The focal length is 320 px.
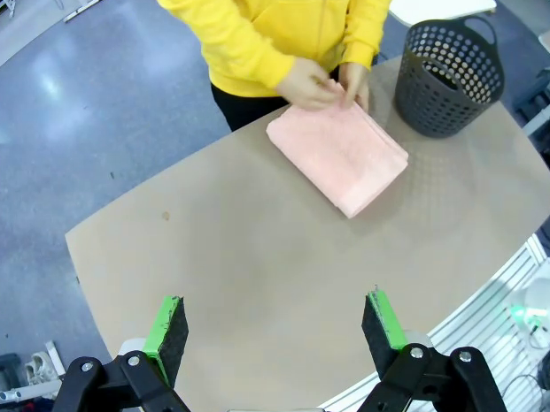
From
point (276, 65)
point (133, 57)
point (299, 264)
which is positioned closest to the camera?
point (276, 65)

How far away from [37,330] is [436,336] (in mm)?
1959

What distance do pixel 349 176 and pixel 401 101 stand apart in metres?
0.242

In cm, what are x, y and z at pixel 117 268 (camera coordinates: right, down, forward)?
(-34.3, 13.4, 63.4)

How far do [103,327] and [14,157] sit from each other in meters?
2.003

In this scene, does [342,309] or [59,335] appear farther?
[59,335]

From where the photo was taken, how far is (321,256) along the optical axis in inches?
24.84

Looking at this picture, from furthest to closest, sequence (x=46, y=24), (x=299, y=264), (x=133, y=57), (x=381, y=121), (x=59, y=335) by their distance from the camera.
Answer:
(x=46, y=24)
(x=133, y=57)
(x=59, y=335)
(x=381, y=121)
(x=299, y=264)

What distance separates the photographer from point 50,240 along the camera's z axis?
1.567 meters

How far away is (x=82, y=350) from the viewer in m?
1.376

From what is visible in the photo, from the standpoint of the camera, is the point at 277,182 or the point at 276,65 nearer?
the point at 276,65

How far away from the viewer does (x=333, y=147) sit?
0.640 metres

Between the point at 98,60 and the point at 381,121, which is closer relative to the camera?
the point at 381,121

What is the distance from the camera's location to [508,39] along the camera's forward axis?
2.109 metres

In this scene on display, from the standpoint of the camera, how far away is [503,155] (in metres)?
0.694

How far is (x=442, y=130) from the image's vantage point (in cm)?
64.8

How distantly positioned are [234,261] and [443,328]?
55.5 cm

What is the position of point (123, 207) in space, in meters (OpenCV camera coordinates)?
(-0.344, 0.002, 0.676)

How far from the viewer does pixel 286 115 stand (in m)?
0.669

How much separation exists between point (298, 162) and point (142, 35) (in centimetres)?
212.0

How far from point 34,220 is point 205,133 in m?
1.224

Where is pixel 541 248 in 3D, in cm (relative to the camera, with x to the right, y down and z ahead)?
(83.4, 12.9, 75.2)

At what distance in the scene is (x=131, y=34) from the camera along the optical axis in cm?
206.9
